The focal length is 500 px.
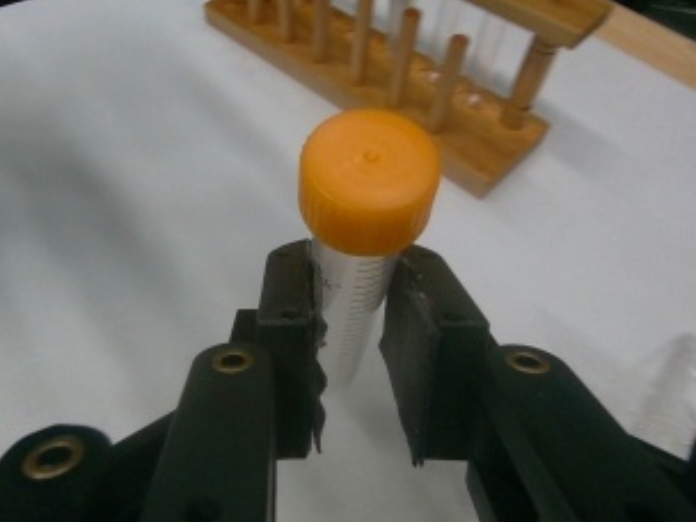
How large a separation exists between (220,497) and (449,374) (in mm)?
41

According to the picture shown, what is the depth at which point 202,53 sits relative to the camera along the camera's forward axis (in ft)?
1.101

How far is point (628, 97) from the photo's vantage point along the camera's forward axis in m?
0.346

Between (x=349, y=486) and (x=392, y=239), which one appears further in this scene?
(x=349, y=486)

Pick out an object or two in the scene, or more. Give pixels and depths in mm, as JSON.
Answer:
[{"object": "orange cap", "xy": [367, 195], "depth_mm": 56}]

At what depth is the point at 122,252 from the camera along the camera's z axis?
239 millimetres

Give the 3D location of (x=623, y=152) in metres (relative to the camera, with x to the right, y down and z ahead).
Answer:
(0.165, -0.066, 0.315)

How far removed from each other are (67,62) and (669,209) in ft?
1.257

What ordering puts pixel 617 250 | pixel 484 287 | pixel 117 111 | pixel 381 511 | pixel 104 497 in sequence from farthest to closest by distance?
pixel 117 111
pixel 617 250
pixel 484 287
pixel 381 511
pixel 104 497

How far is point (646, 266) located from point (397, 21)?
193 mm

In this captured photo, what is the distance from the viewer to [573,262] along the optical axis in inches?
10.37

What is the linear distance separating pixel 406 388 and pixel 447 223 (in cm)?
19.1

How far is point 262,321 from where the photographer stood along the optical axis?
74 mm

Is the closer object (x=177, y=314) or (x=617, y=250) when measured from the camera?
(x=177, y=314)

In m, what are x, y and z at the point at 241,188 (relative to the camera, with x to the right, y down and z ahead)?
(-0.059, -0.040, 0.270)

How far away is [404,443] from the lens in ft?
0.666

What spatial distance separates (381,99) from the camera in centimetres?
29.9

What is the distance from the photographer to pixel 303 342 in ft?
0.243
